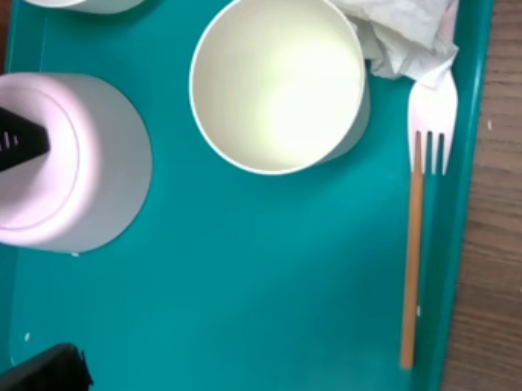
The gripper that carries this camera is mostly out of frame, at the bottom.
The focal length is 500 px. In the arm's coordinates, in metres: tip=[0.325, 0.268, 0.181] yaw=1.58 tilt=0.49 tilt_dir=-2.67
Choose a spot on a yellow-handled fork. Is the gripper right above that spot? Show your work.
Yellow-handled fork: at (412, 271)
Where the gripper would land: (396, 256)
Error right in the picture ≈ 0.009 m
Error up in the picture ≈ -0.007 m
Picture right, in the arm's axes = (cos(yaw), sin(yaw)) = (cos(1.58), sin(1.58)) = (-0.009, 1.000)
Picture up, in the arm's axes = (-sin(yaw), cos(yaw)) = (-1.000, -0.009)
Move = error right × picture right + error up × picture up = 0.009 × (-0.009, 1.000) + (-0.007) × (-1.000, -0.009) = (0.007, 0.009) m
Goal = tip + move = (0.325, 0.268) + (0.007, 0.009) = (0.332, 0.277) m
Distance to move = √(0.007² + 0.009²) = 0.011 m
Lined up (within 0.02 m)? 0.011 < 0.02, so yes
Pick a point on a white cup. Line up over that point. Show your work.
White cup: at (278, 80)
Where the gripper would land: (396, 256)
Error right in the picture ≈ -0.060 m
Error up in the picture ≈ 0.095 m
Picture right, in the arm's axes = (cos(yaw), sin(yaw)) = (cos(1.58), sin(1.58)) = (-0.009, 1.000)
Picture up, in the arm's axes = (-sin(yaw), cos(yaw)) = (-1.000, -0.009)
Move = error right × picture right + error up × picture up = -0.060 × (-0.009, 1.000) + 0.095 × (-1.000, -0.009) = (-0.094, -0.061) m
Goal = tip + move = (0.325, 0.268) + (-0.094, -0.061) = (0.231, 0.207) m
Distance to move = √((-0.094)² + (-0.061)²) = 0.112 m
Lined up already (within 0.02 m)? 0.112 ≥ 0.02, so no
